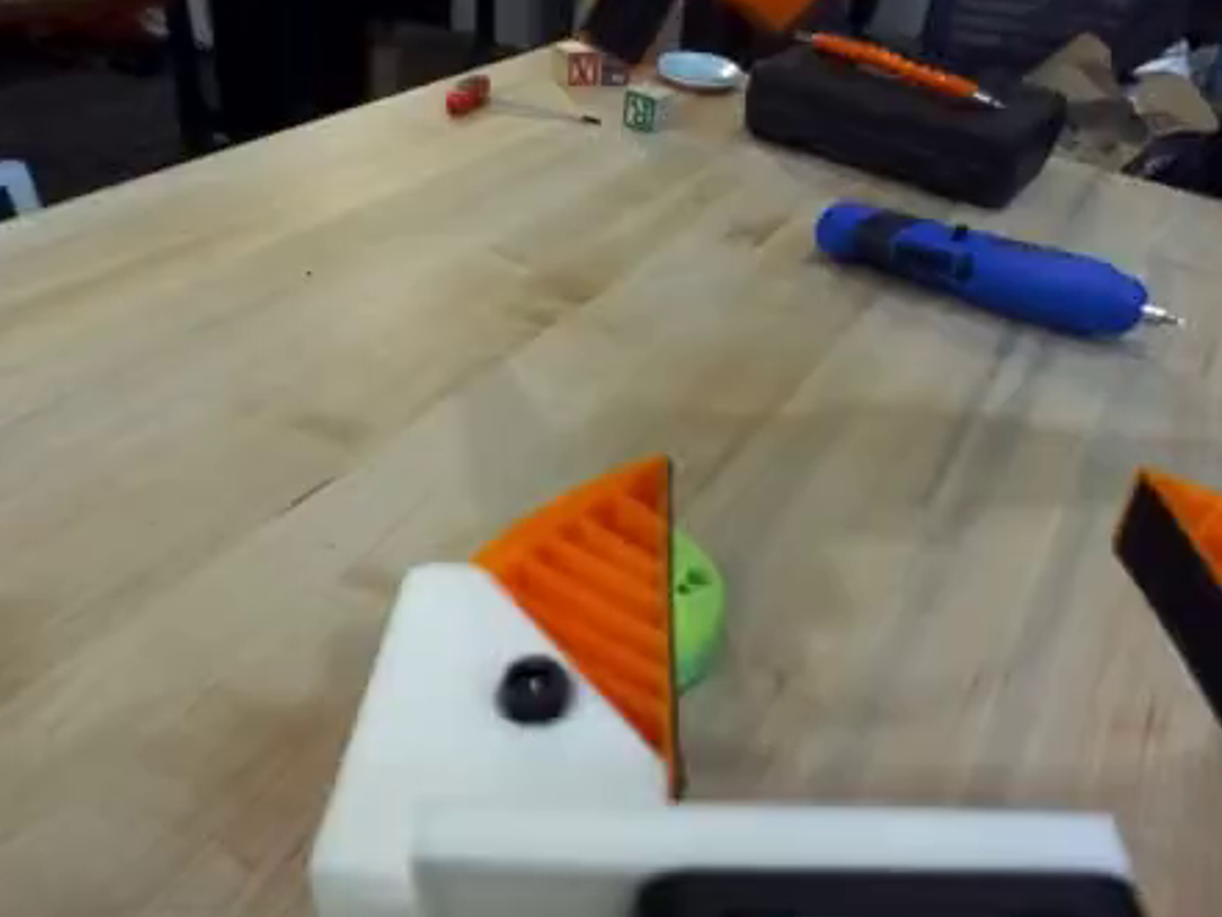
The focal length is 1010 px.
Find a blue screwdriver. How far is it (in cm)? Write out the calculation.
Position in the image: (1059, 289)
Opposite edges: (816, 231), (1179, 319)
Apparent size = √((1179 - 816)² + (319 - 231)²) = 374 px
Physical size ≈ 23.6 cm
Distance from the camera = focal length · physical size / apparent size = 1010 · 23.6 / 374 = 63.7 cm
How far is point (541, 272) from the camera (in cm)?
61.3
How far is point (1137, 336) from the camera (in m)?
0.643
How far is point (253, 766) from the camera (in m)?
0.320
